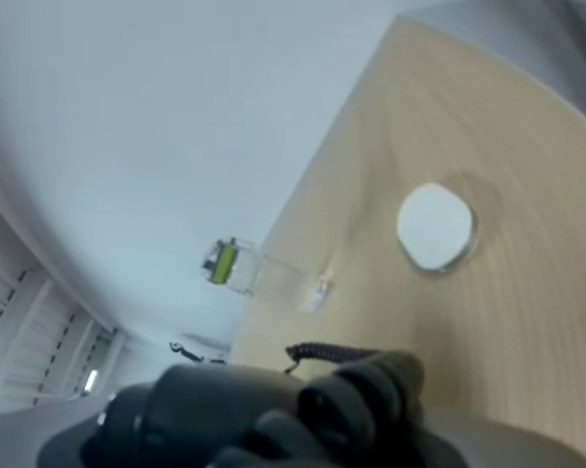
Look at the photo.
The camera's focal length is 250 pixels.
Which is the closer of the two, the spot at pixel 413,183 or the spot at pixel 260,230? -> spot at pixel 413,183
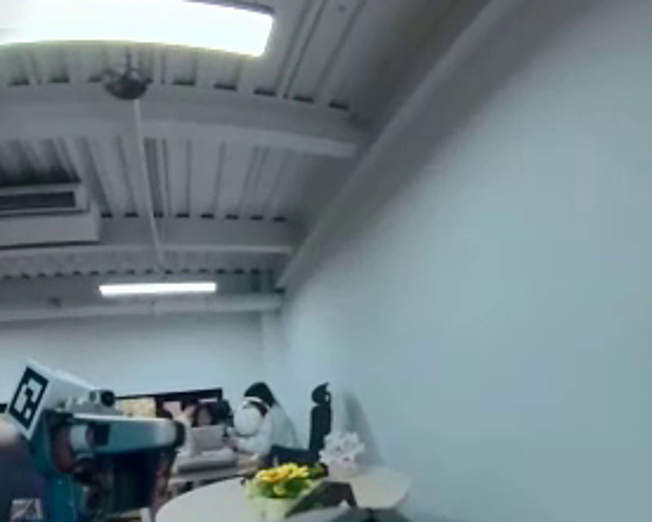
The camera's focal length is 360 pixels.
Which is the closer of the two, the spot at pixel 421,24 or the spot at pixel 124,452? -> spot at pixel 124,452
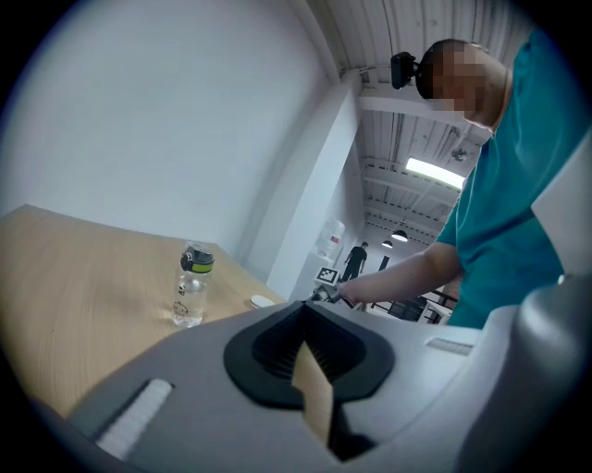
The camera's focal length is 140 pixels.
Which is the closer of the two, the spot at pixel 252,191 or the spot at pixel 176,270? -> spot at pixel 176,270
